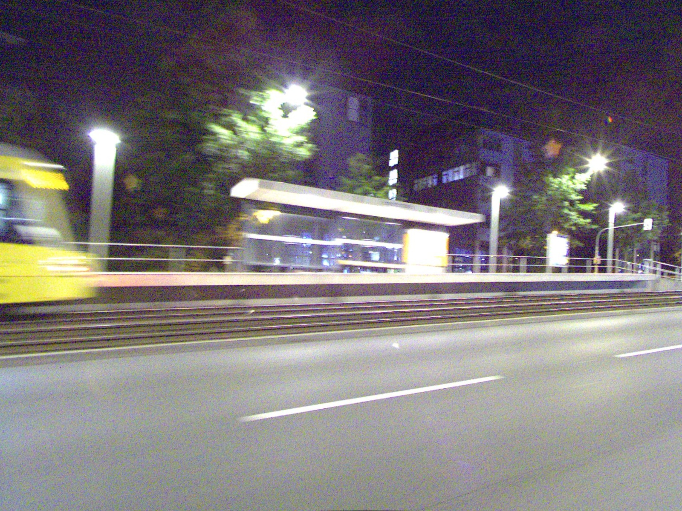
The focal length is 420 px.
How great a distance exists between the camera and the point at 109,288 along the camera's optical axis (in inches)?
508

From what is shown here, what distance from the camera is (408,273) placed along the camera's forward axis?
660 inches

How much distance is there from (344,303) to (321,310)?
1.63 meters

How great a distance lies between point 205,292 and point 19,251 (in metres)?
5.47

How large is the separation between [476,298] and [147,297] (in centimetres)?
1128

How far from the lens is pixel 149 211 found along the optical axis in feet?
98.4

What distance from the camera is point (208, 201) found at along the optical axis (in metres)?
25.4

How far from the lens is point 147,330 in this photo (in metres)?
7.42

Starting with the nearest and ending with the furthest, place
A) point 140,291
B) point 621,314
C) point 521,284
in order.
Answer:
1. point 621,314
2. point 140,291
3. point 521,284

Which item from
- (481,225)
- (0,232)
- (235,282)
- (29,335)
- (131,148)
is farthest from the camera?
(481,225)

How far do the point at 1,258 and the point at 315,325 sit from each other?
6.53m

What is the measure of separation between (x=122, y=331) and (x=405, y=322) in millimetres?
5110

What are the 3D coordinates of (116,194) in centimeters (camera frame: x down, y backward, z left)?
(-395, -2953, 1515)

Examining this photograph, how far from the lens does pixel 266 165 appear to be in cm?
2525

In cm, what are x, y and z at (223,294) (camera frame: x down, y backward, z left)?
(125, -1430, 389)

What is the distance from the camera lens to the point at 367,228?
33510mm

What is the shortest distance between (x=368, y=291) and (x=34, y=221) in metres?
10.8

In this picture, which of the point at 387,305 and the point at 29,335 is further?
the point at 387,305

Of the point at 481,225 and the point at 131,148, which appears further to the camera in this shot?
the point at 481,225

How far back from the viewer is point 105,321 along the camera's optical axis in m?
9.46

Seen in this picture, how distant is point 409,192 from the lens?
6800 centimetres

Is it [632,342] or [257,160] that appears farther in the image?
[257,160]

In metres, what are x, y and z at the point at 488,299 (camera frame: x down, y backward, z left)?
(1.63, -15.77, -5.66)
